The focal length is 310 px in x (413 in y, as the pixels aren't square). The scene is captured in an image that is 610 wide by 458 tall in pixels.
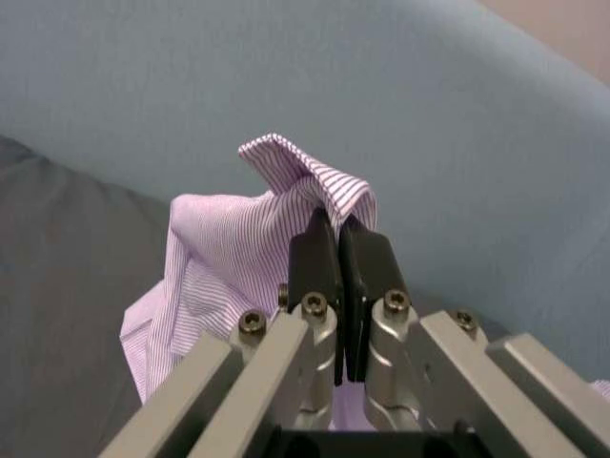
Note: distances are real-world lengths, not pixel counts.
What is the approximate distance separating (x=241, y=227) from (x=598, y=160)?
649mm

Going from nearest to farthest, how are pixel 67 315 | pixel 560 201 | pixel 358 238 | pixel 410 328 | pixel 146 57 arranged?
1. pixel 410 328
2. pixel 358 238
3. pixel 67 315
4. pixel 146 57
5. pixel 560 201

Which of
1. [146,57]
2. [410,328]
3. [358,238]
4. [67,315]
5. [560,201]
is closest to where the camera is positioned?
[410,328]

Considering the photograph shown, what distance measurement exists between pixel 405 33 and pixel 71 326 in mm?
474

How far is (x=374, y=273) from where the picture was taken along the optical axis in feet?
0.329

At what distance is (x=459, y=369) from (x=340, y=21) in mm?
413

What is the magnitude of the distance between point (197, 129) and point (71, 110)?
171mm

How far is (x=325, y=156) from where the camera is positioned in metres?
0.480

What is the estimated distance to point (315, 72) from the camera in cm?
42.9

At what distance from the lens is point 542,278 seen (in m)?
0.619

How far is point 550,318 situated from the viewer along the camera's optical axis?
619 millimetres

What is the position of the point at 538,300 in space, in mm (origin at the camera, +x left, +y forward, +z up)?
(-490, 631, -107)

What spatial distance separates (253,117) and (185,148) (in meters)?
0.107

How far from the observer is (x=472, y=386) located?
60 mm

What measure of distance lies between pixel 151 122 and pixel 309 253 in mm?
413

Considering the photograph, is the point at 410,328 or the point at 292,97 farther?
the point at 292,97

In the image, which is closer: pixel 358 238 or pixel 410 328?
pixel 410 328

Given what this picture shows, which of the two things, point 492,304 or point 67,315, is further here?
point 492,304

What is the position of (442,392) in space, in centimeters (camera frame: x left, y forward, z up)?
(-3.2, 7.0, -2.8)

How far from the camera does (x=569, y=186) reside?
53.7cm

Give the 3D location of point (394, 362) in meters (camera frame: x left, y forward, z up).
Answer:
(-0.026, 0.088, -0.028)

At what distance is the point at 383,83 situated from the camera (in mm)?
443

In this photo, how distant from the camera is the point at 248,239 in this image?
0.161 metres
